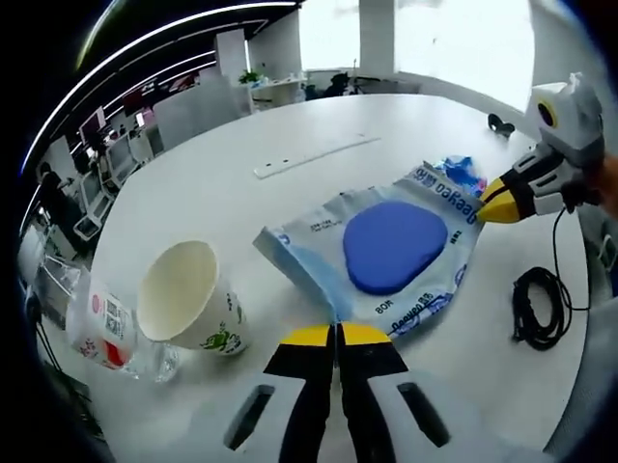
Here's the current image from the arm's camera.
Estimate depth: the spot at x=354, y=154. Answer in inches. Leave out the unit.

14.2

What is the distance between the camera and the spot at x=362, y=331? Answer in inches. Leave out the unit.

3.7

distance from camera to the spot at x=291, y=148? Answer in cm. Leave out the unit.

39.9

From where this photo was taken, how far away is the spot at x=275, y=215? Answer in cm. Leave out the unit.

25.3

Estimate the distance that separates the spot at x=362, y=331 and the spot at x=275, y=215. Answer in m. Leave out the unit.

0.194

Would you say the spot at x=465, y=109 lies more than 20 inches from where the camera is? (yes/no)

yes

